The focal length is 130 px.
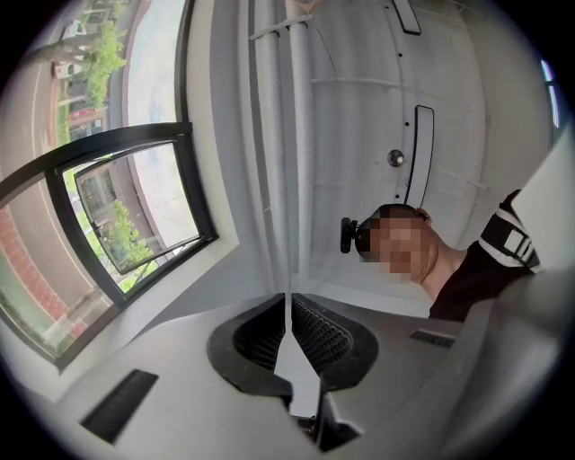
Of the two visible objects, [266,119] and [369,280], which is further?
[369,280]

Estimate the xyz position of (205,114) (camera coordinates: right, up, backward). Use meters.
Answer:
(-0.500, 0.711, -0.614)

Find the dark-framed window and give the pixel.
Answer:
(135, 225)

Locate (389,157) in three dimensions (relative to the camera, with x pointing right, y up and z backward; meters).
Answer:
(1.165, 0.808, -1.207)

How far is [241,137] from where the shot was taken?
839 millimetres

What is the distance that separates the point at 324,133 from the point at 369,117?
25.97 inches

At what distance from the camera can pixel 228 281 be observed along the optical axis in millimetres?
967

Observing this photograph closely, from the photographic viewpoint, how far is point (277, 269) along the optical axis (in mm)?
1372

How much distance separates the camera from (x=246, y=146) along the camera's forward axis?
862mm

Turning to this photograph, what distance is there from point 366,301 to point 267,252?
1681 millimetres

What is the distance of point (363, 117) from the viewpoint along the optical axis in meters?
1.35

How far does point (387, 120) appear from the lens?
1.24 meters

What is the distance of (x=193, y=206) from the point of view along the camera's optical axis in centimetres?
91.7

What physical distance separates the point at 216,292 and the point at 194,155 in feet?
3.29

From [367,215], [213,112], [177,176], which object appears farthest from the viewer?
[367,215]

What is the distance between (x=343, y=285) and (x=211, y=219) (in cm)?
208.3

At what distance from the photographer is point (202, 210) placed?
3.201 feet

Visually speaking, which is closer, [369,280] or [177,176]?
[177,176]
